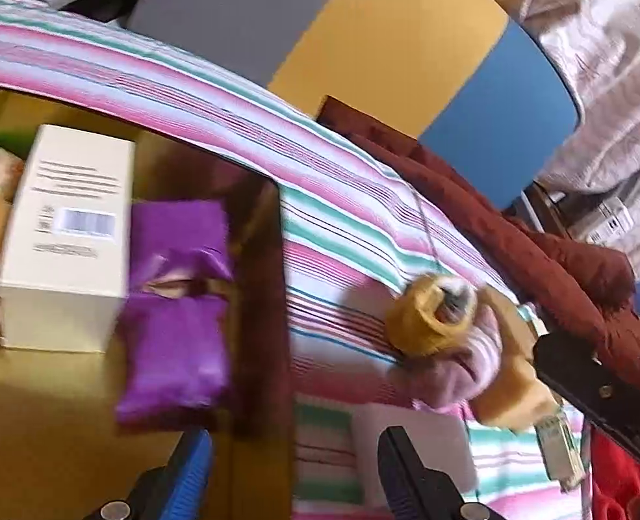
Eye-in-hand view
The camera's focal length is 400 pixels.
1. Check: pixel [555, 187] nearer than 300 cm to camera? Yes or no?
Yes
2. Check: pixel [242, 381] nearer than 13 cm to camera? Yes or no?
No
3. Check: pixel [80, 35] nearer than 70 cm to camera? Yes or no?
Yes
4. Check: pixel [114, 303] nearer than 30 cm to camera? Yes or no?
Yes
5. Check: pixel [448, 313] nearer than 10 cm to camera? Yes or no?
No
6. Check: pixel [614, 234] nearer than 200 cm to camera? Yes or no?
Yes
